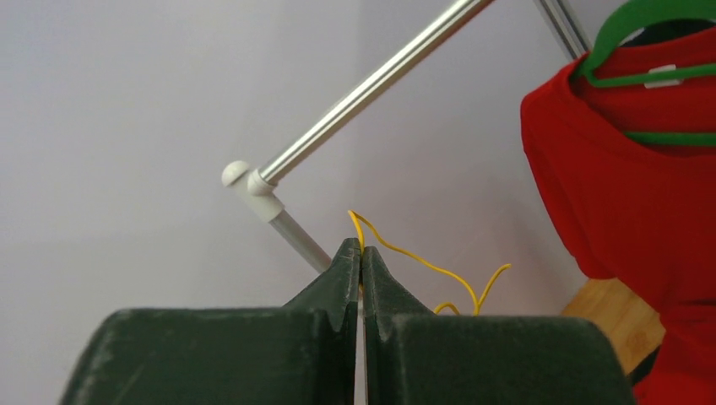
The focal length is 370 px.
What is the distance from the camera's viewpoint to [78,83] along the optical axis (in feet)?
1.424

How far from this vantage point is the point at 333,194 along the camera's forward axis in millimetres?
535

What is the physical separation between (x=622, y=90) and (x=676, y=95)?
43 millimetres

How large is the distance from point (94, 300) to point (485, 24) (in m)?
0.697

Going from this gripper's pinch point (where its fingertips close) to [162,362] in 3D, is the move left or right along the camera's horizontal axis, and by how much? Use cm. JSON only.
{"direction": "left", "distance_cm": 1.7}

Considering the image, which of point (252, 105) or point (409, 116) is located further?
point (409, 116)

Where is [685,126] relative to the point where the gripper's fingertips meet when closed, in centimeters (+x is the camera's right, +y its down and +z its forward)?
(26.0, -8.3, 14.2)

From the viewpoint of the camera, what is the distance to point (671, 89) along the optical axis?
0.278m

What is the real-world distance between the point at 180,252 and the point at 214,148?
0.477 ft

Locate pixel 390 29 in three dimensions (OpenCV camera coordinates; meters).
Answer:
(0.039, -0.267, 0.549)

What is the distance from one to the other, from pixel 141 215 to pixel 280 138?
0.204 meters

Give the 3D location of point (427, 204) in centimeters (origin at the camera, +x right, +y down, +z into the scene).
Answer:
(10.0, -0.3, 58.1)

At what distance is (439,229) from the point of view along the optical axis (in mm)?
589

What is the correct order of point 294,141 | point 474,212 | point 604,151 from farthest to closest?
1. point 474,212
2. point 604,151
3. point 294,141

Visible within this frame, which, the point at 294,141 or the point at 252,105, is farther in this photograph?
the point at 252,105

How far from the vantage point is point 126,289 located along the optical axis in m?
0.460

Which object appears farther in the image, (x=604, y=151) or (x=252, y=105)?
(x=252, y=105)

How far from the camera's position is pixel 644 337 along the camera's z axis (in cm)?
54.1

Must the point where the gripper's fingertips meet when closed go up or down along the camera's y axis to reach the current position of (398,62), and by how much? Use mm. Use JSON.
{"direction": "up", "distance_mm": 130}

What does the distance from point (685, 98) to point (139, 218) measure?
571 mm

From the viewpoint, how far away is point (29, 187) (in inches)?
16.73

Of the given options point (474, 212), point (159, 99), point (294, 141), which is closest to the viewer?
point (294, 141)

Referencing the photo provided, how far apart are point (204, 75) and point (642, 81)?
0.477 m

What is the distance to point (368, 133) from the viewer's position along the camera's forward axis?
1.794ft

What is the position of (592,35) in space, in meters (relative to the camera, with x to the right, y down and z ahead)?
(0.388, -0.292, 0.614)

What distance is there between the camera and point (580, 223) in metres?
0.497

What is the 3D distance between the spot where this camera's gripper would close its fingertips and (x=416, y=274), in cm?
44.8
